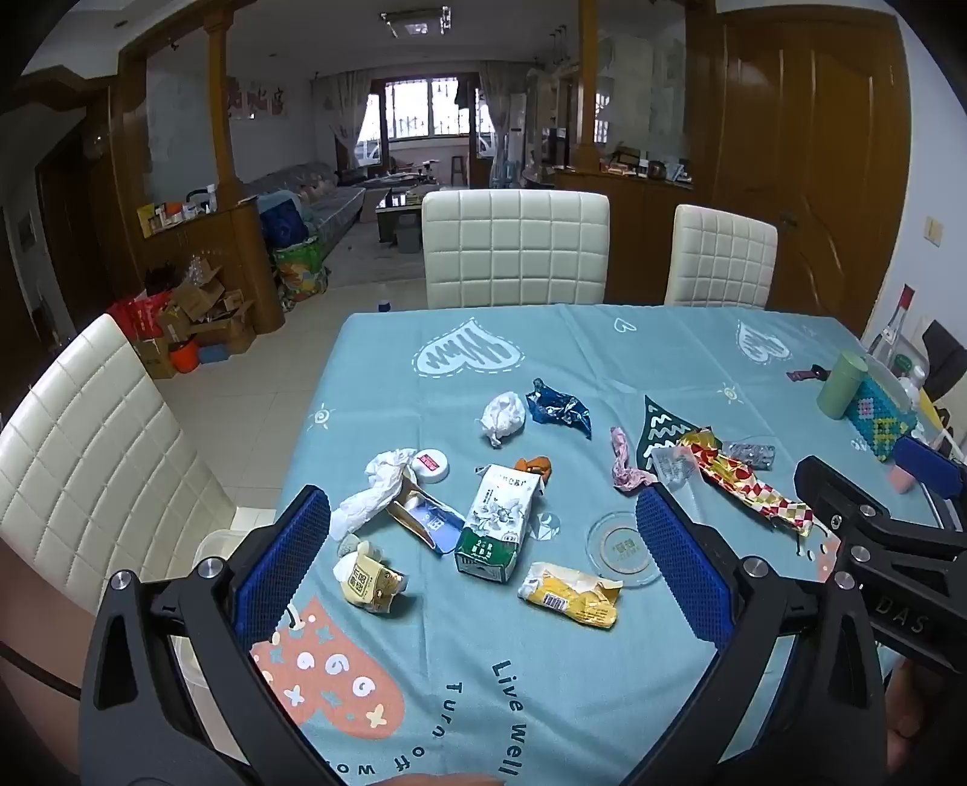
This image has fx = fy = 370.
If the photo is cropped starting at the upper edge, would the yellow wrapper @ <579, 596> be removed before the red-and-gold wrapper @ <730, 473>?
no
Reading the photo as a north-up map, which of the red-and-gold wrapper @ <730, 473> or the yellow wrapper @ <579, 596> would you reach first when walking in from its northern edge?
the red-and-gold wrapper
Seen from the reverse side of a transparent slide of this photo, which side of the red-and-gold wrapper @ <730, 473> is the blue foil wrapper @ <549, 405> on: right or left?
right
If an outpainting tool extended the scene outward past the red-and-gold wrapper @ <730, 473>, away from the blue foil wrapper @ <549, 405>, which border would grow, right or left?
right
